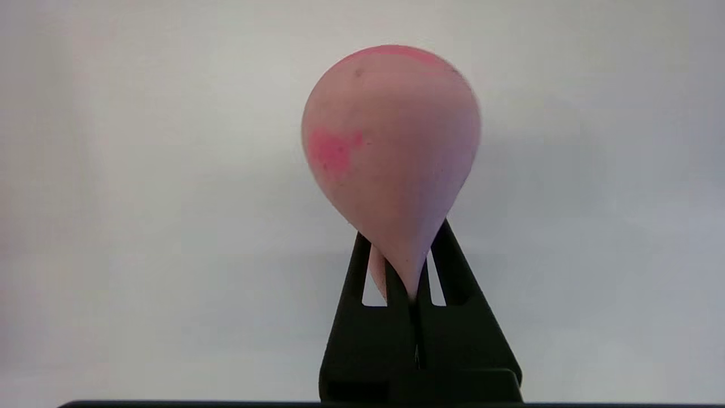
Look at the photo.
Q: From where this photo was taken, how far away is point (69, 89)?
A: 18.7 cm, roughly.
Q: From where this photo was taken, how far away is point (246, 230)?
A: 20.0 cm, roughly.
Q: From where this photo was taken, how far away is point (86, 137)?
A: 19.1 cm, roughly.
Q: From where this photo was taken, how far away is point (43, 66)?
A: 18.5 cm, roughly.
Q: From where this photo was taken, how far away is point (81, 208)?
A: 19.8 cm, roughly.
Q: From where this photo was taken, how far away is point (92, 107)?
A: 18.9 cm, roughly.
